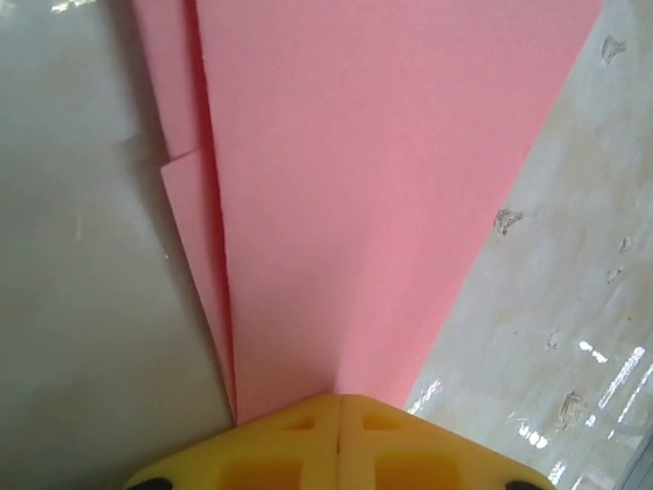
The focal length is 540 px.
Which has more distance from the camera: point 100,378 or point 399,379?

Point 399,379

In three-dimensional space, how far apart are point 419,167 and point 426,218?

Approx. 0.010 m

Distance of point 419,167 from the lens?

Approx. 0.089 m

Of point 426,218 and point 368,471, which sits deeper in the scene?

Point 426,218

